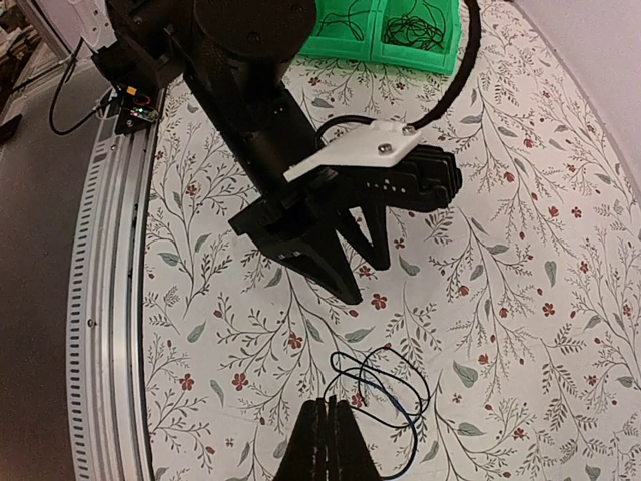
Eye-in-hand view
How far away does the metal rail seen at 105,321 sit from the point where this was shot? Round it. 37 cm.
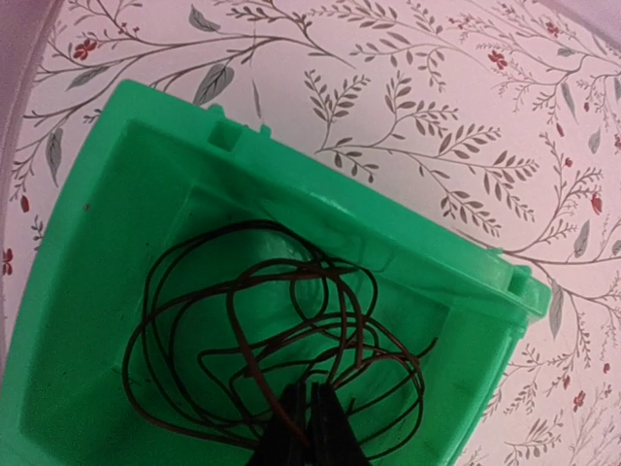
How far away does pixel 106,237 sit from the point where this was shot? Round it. 9 cm.
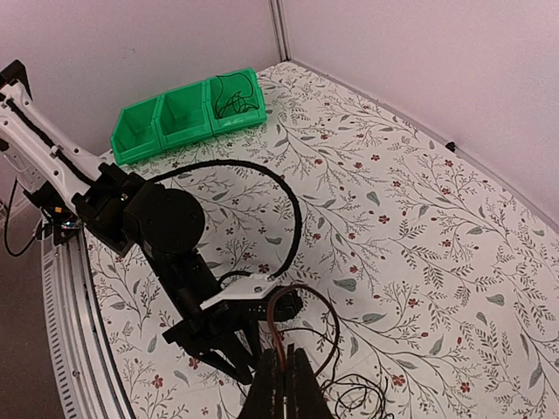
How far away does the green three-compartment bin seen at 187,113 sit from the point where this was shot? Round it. 74 cm.
